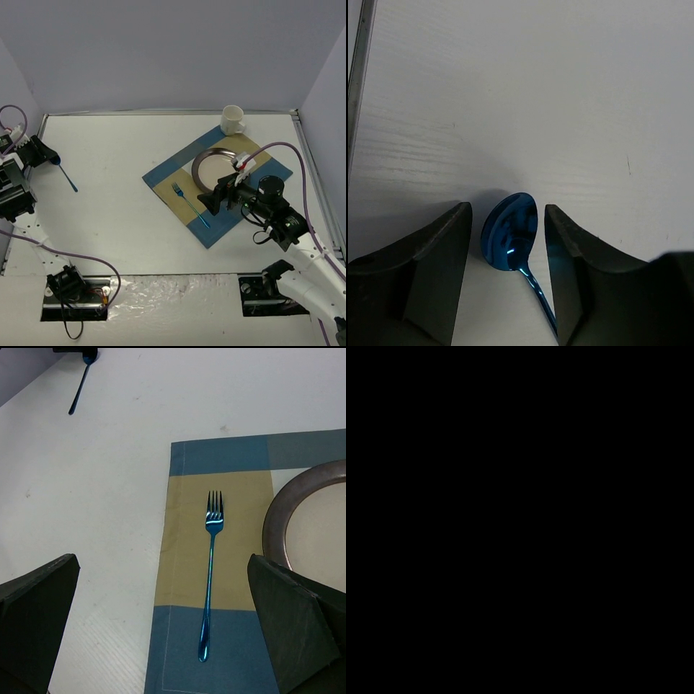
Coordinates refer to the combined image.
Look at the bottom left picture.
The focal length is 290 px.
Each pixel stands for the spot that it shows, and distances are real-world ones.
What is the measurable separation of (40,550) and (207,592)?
262 millimetres

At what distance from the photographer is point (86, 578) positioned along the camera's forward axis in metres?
0.392

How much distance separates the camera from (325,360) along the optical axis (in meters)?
0.491

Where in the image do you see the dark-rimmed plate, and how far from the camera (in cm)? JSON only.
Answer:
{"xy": [277, 528], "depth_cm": 34.9}

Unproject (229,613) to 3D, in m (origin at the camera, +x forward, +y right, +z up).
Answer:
(0.333, 0.065, -0.108)

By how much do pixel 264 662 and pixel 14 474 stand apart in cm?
51.2

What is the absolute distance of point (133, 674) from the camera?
324mm

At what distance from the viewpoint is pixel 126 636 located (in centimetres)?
34.5

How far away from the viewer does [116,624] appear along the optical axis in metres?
0.354

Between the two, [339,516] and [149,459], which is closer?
[339,516]

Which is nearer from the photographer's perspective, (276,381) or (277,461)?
(277,461)

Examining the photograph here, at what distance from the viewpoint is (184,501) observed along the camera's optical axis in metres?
0.414

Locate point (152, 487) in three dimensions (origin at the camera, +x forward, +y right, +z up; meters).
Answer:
(0.440, -0.032, 0.051)

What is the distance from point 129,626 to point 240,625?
13.4 cm

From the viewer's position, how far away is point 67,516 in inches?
17.69

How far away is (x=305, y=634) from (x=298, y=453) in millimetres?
375

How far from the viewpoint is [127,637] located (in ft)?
1.132

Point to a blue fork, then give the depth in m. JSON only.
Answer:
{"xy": [209, 572], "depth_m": 0.359}

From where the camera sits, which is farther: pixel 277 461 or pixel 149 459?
pixel 149 459
